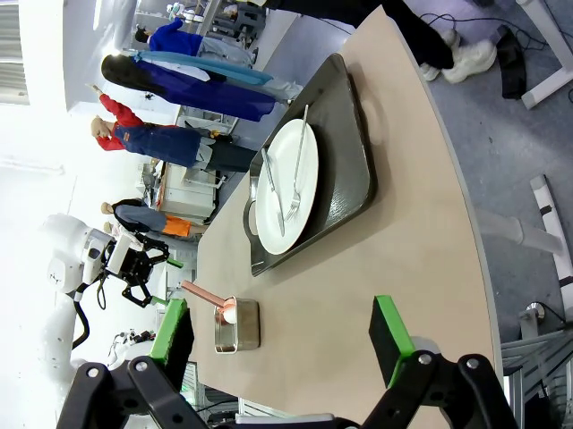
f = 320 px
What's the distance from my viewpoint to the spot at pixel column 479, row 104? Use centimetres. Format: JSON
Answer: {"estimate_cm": 110.5}
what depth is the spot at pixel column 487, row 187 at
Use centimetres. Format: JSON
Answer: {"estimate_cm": 105.8}
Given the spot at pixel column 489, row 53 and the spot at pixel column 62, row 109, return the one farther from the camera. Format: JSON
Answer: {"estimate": "spot at pixel column 62, row 109"}
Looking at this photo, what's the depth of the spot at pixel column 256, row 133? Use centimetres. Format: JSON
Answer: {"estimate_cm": 327.8}
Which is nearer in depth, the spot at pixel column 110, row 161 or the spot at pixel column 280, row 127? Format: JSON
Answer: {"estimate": "spot at pixel column 280, row 127"}
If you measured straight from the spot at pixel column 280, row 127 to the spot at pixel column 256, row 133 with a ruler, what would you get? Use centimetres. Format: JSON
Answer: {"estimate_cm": 272.8}
